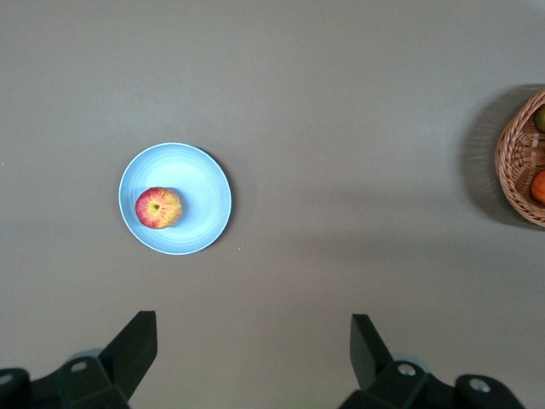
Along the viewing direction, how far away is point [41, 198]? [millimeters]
It's about 600 mm away.
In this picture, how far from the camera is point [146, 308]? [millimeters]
Roughly 636 mm.
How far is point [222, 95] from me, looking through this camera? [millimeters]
About 570 mm from the camera.
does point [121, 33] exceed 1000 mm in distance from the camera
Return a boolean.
false
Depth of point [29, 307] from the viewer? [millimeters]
Point [29, 307] sits about 636 mm away.
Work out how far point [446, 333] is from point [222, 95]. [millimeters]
The distance is about 618 mm.
